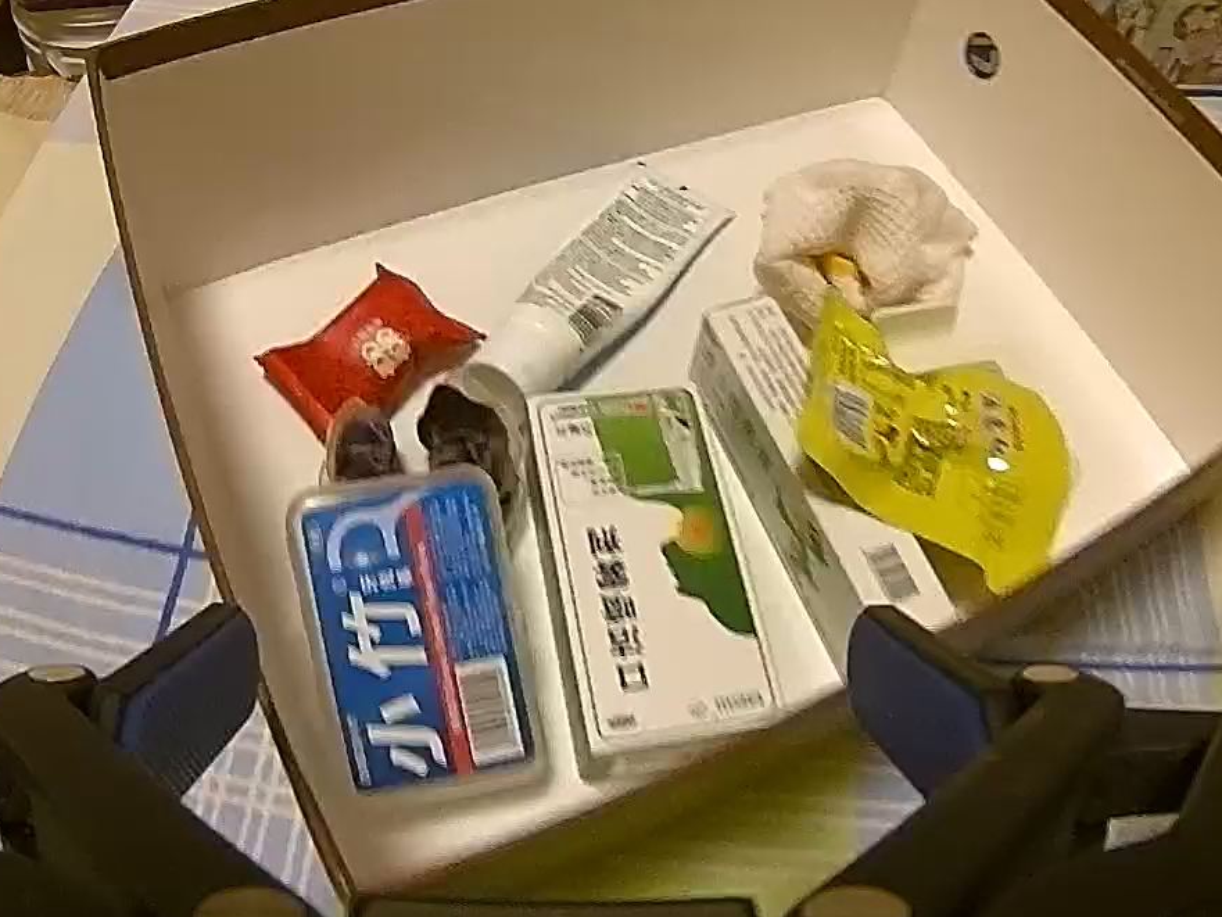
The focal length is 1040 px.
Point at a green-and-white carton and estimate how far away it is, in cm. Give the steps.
Pixel: (651, 584)
Endpoints: (559, 588), (743, 561)
Apparent size = √((743 - 559)² + (588 - 561)²) = 186 px
Actual size ≈ 5.4 cm
Depth = focal length · actual size / apparent size = 1040 · 5.4 / 186 = 30.2 cm
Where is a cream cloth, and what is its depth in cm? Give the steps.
Pixel: (866, 230)
Endpoints: (851, 158), (876, 327)
Apparent size = √((876 - 851)² + (327 - 158)²) = 171 px
Actual size ≈ 6.0 cm
Depth = focal length · actual size / apparent size = 1040 · 6.0 / 171 = 36.5 cm
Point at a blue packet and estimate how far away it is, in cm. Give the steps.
Pixel: (418, 636)
Endpoints: (387, 485), (437, 787)
Apparent size = √((437 - 387)² + (787 - 485)²) = 306 px
Actual size ≈ 7.9 cm
Depth = focal length · actual size / apparent size = 1040 · 7.9 / 306 = 26.8 cm
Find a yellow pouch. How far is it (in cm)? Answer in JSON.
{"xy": [928, 446], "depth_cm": 30.2}
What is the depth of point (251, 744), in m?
0.28
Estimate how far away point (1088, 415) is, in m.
0.37
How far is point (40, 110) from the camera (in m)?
0.82
